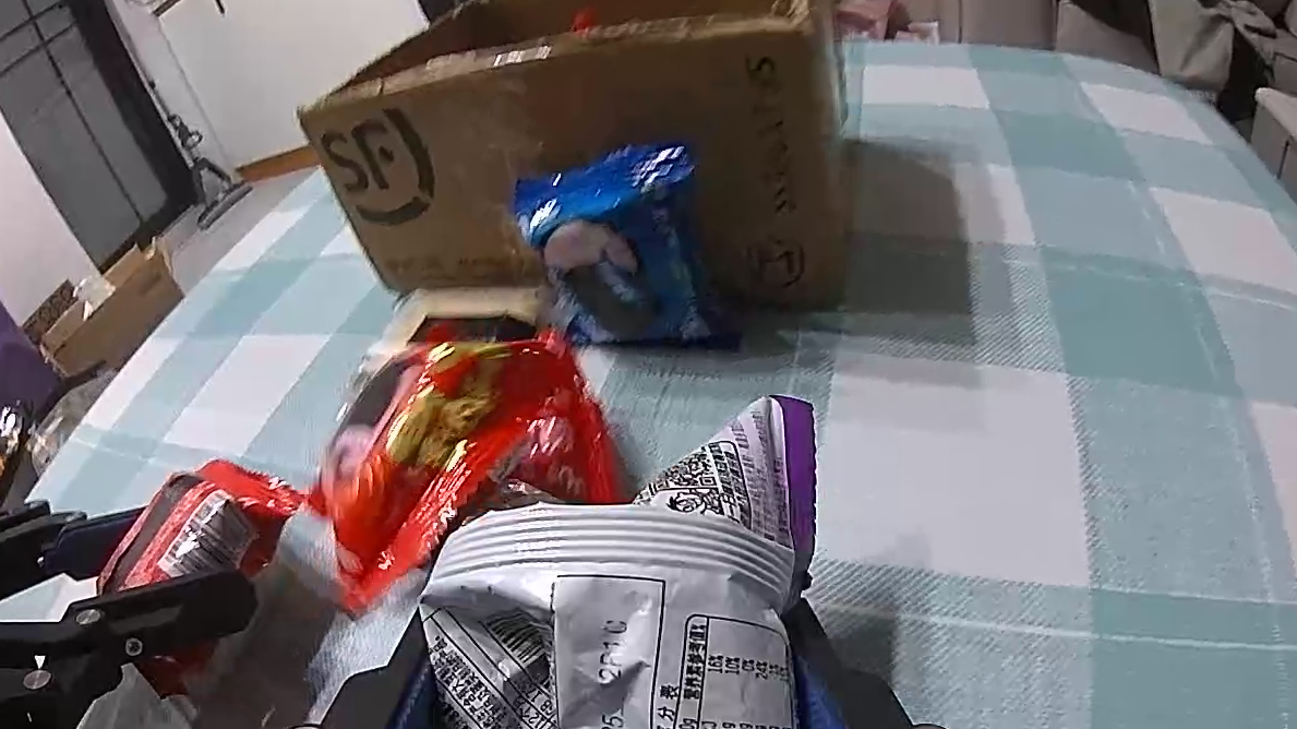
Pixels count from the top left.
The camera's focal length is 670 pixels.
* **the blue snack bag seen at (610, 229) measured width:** 51 mm.
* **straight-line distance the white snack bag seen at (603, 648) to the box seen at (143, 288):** 1539 mm.
